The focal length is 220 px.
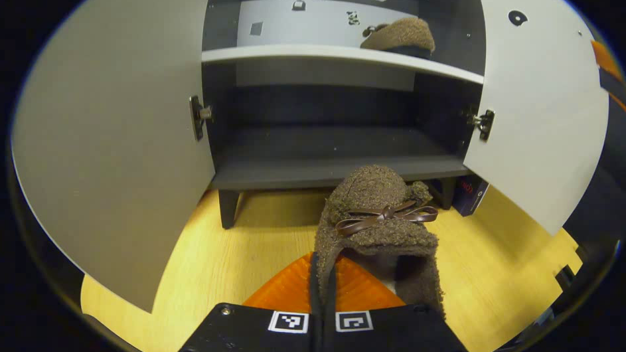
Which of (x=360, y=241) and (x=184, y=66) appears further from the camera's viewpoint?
(x=184, y=66)

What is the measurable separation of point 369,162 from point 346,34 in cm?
36.8

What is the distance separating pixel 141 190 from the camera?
0.128 m

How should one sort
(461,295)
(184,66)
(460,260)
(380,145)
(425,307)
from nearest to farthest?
(425,307) < (184,66) < (461,295) < (460,260) < (380,145)

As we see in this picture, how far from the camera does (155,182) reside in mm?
148

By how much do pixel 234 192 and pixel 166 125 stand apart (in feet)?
0.638

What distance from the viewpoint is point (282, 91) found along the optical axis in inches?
18.37

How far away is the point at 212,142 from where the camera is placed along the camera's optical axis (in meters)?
0.308

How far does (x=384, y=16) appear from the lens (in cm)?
36.8

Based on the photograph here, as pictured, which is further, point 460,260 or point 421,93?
point 421,93

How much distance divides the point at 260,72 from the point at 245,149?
22.7 cm

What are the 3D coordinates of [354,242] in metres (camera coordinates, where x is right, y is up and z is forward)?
(0.024, -0.046, 0.121)

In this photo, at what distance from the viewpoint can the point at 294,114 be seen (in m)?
0.502

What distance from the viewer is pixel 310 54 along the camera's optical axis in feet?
0.676

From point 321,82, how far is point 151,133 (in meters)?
0.420

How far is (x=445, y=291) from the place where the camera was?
221 millimetres

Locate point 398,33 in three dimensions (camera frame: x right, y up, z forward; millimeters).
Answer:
(129, 247, 235)
